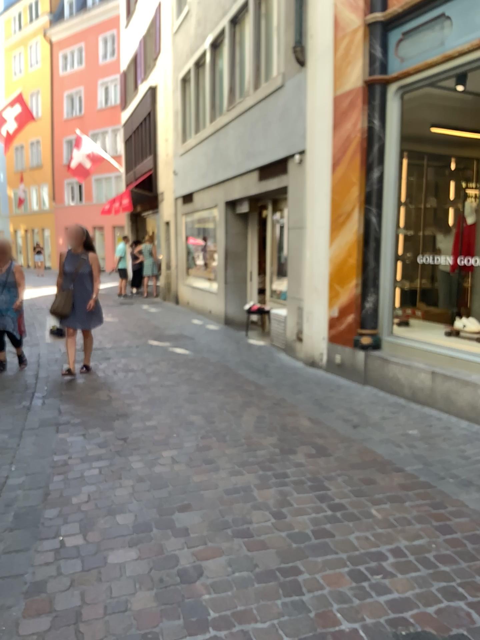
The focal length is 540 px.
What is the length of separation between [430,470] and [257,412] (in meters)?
1.58

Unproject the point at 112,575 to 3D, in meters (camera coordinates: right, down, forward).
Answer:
(-0.55, 1.09, 2.28)

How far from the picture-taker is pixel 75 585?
87.6 inches

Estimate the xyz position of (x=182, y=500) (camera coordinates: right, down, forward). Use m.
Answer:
(-0.32, 1.00, 2.94)

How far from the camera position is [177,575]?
7.45 ft

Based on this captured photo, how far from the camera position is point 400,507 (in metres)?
2.90

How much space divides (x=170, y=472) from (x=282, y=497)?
75 centimetres

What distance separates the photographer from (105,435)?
13.0ft

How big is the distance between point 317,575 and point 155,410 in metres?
2.57

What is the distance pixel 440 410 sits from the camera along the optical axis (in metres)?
4.66

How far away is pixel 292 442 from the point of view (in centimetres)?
386

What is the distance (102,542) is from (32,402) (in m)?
2.65

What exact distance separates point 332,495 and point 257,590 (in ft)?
3.18

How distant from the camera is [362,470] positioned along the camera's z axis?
339 centimetres

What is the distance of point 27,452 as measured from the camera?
3693 millimetres

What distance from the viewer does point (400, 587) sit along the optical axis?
2197 millimetres

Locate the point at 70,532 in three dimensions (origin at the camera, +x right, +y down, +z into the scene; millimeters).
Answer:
(-839, 1052, 2635)
